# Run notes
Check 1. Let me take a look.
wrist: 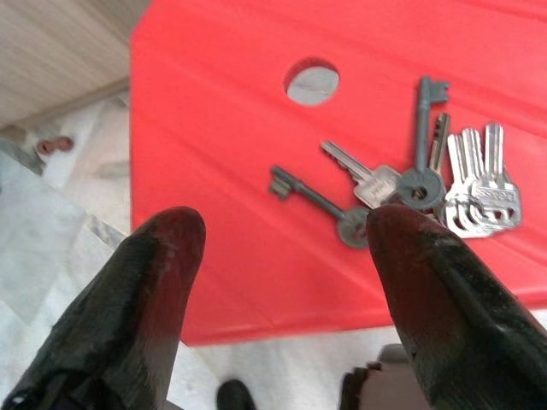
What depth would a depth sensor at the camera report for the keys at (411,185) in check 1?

0.153 m

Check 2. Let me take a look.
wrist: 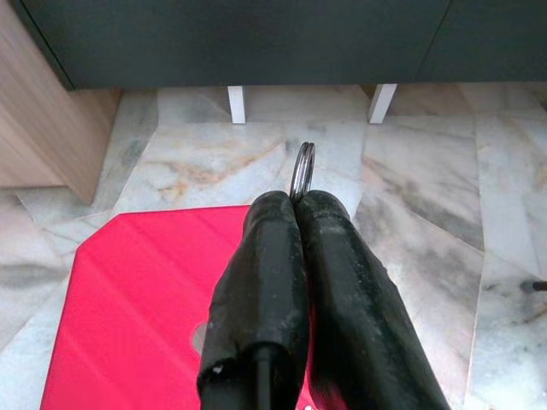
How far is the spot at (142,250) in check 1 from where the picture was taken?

0.070 m

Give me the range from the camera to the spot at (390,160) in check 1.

0.161 m

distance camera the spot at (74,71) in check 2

0.720 m

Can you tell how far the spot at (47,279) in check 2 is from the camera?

0.767 m

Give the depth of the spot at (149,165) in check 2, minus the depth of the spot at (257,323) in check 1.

0.761 m

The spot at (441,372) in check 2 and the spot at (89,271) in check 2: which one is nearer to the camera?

the spot at (89,271) in check 2

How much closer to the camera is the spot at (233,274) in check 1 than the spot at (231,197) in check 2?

0.703 m

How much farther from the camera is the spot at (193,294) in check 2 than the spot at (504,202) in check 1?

0.171 m

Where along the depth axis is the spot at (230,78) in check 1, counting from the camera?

0.211 m

